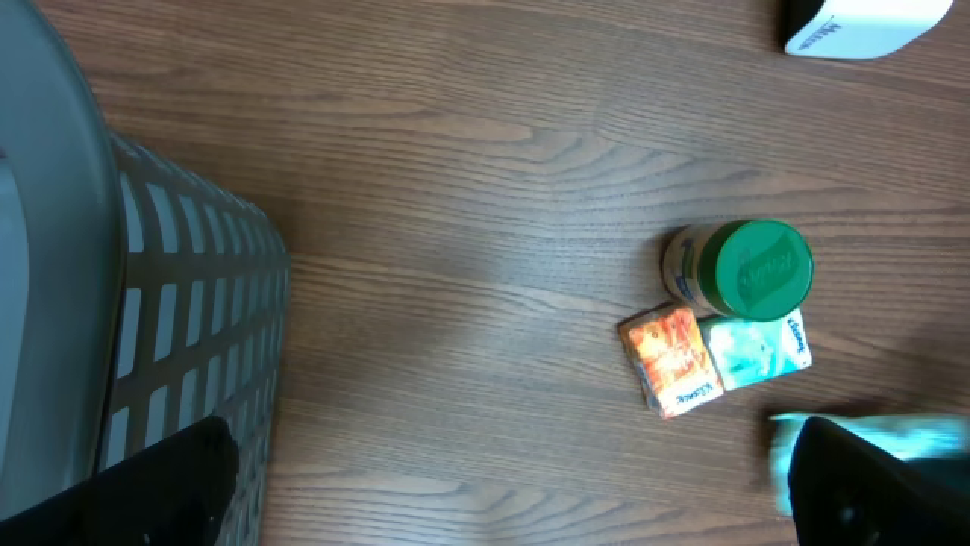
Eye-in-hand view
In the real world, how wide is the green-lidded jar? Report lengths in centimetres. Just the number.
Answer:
5.9
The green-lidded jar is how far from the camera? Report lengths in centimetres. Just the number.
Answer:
30.8
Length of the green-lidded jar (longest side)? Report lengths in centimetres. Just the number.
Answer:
9.8
